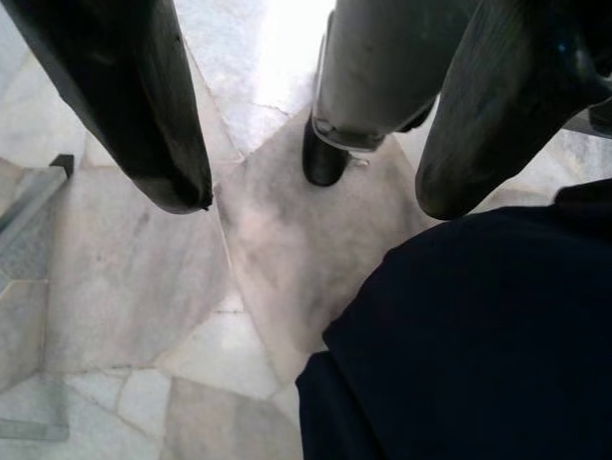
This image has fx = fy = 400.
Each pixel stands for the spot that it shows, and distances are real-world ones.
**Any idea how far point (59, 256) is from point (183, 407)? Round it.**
30 cm.

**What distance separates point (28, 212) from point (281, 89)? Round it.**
39 cm.

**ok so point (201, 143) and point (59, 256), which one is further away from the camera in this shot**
Point (59, 256).

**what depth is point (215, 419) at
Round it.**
62 cm.

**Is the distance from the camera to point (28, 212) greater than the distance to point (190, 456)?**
No.

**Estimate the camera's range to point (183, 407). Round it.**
62 cm.

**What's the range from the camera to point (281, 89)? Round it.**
62 cm.

